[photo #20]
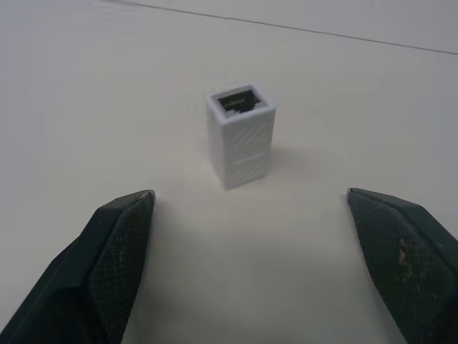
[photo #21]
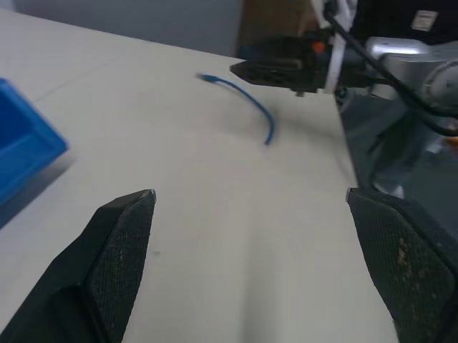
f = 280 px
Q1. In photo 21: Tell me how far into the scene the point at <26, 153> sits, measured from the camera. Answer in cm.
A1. 21.3 centimeters

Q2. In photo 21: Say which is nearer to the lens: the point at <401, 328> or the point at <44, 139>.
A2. the point at <401, 328>

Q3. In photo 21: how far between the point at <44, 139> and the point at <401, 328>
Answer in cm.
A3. 25.5 centimeters

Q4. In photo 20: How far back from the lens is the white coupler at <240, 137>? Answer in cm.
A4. 9.6 centimeters

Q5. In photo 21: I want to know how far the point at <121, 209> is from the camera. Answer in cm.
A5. 7.8 centimeters

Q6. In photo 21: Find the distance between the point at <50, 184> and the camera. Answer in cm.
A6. 23.5 centimeters

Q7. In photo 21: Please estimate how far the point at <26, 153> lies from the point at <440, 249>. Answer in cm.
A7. 25.4 centimeters

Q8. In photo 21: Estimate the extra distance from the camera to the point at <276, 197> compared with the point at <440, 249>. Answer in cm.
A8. 20.2 centimeters

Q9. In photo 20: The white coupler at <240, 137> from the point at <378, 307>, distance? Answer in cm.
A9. 6.9 centimeters

